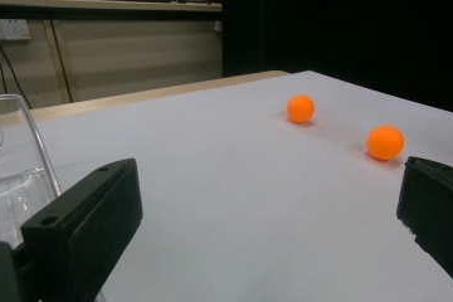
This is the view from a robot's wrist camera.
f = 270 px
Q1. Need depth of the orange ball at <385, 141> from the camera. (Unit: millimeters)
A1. 305 mm

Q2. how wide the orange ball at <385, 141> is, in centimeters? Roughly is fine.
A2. 4 cm

